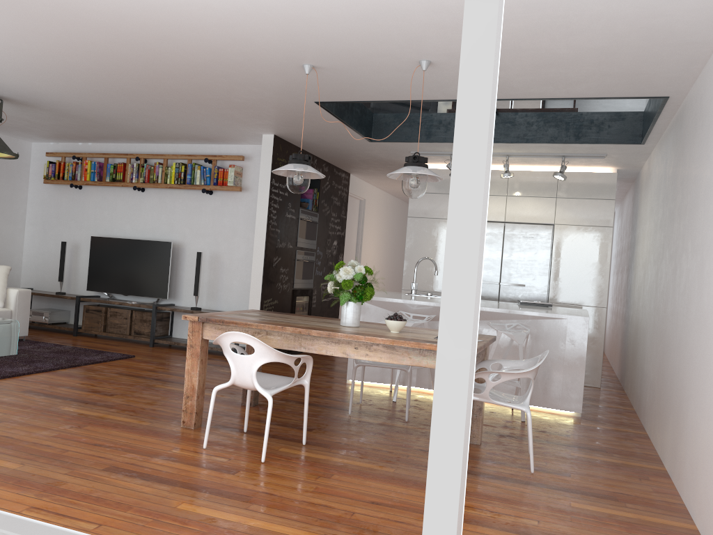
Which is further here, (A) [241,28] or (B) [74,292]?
(B) [74,292]

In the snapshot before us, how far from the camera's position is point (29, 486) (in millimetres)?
2843

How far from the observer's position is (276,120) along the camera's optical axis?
19.8 ft

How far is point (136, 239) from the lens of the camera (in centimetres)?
792

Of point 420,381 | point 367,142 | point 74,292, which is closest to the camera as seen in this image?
point 420,381

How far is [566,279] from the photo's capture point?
712cm

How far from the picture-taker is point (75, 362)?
5.87 meters

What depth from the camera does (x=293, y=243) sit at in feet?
24.2

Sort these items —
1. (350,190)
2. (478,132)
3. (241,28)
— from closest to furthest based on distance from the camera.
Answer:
(478,132) → (241,28) → (350,190)

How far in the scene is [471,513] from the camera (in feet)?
9.69

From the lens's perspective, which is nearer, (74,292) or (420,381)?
(420,381)

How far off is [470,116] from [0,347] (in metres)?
5.76

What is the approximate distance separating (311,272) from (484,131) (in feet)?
21.2

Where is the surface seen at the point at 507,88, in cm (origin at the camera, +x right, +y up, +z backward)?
(109, 129, -445)

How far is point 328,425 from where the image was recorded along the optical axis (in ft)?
14.3

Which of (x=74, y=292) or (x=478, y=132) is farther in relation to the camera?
(x=74, y=292)

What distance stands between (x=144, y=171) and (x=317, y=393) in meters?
3.97

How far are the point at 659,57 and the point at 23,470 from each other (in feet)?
13.6

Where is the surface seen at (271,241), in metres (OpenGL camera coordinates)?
(-0.94, 0.29, -6.84)

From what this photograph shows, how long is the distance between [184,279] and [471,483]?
5207mm

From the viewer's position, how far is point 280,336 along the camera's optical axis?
3.83 m

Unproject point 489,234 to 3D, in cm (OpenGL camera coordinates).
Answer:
(160, 40, -743)

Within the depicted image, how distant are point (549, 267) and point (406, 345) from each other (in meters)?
4.21
